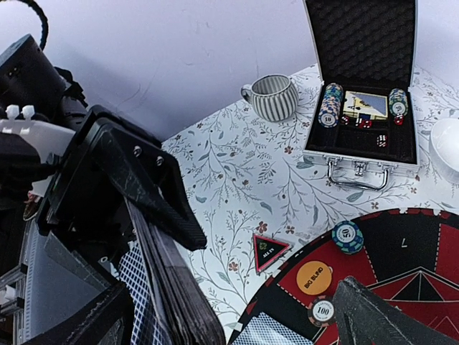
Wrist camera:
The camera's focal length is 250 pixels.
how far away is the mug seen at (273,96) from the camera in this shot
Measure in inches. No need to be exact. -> ~18 in
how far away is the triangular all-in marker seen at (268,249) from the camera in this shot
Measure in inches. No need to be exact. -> ~14 in
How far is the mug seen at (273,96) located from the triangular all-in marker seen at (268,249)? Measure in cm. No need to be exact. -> ~28 cm
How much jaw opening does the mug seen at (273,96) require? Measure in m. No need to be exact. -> ~0.10 m
